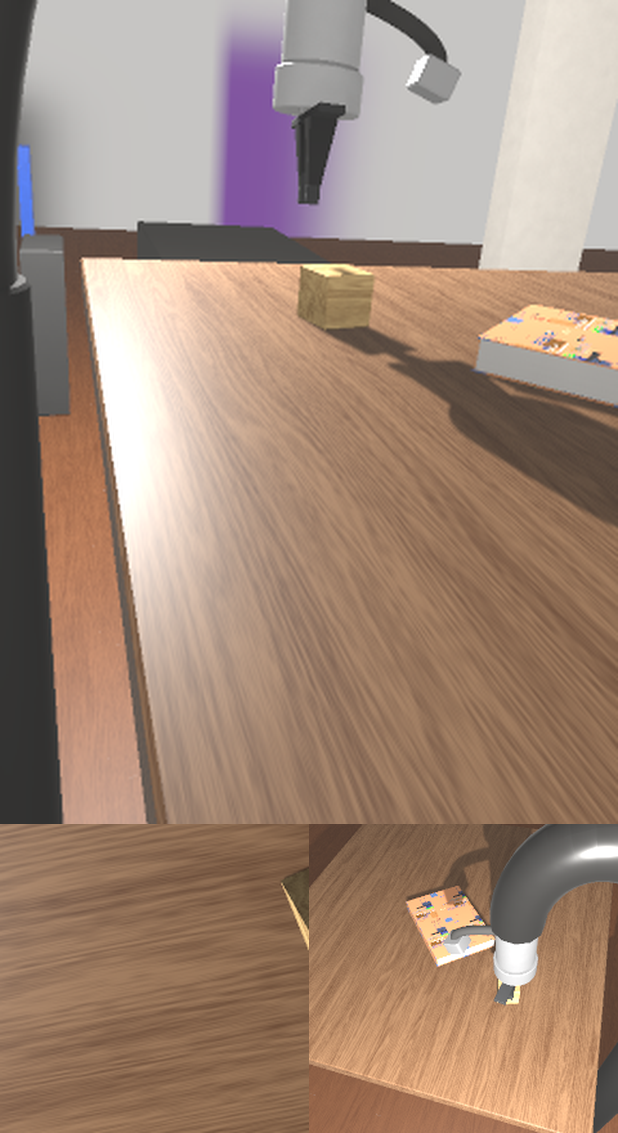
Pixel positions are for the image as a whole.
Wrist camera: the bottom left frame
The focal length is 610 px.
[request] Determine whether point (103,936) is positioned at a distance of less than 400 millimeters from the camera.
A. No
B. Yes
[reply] B. Yes
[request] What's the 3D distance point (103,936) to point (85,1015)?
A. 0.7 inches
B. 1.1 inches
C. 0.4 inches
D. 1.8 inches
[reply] B. 1.1 inches
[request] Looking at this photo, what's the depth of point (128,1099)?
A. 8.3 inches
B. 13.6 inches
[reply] A. 8.3 inches
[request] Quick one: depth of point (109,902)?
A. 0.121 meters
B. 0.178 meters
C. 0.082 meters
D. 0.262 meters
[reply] B. 0.178 meters
